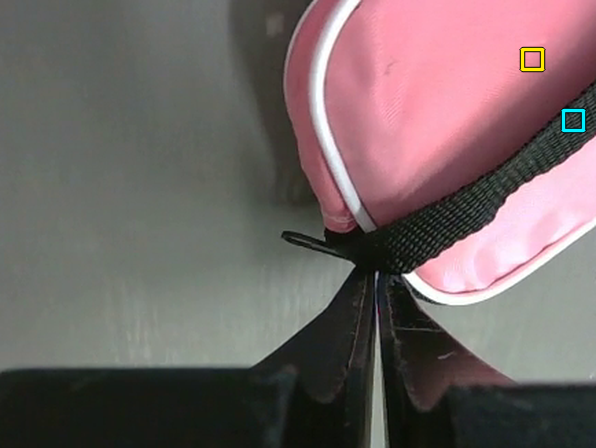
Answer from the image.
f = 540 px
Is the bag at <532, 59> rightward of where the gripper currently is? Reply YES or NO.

YES.

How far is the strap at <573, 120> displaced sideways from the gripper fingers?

Right 6 cm.

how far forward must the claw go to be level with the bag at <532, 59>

4 cm.

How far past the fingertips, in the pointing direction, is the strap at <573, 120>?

4 cm.

